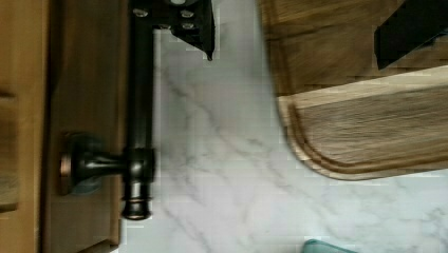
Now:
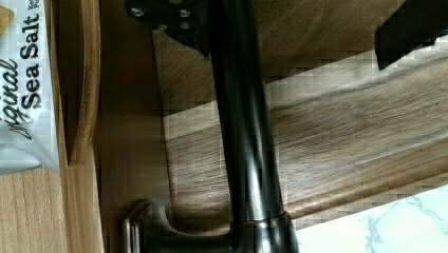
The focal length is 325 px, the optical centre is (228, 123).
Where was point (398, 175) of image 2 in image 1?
out of view
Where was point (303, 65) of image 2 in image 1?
[424, 65]
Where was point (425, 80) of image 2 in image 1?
out of view
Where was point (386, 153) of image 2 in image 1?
out of view
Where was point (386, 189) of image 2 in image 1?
out of view
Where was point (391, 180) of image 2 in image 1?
out of view
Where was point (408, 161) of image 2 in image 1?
out of view
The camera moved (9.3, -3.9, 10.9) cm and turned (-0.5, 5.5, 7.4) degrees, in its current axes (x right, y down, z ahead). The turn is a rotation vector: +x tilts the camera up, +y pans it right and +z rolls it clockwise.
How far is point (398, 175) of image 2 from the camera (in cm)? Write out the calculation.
Match in image 1: out of view, so can't triangulate
Depth ≈ 19.6 cm
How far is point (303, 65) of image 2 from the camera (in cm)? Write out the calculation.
Match in image 1: (424, 65)
Lens distortion: small
With the camera's turn undone = (424, 65) rotated by (0.5, -5.5, -7.4) degrees = (375, 43)
Parallax in x = 375 − 303 = 72 px
Pixels from centre = 375 − 228 = 147 px
Depth = (focal length × move right − pixels from centre × move ahead) / parallax = (325 × 9.3 − 147 × 10.9) / 72 = (3022.5 − 1602.3) / 72 = 1420.2 / 72 = 19.7 cm
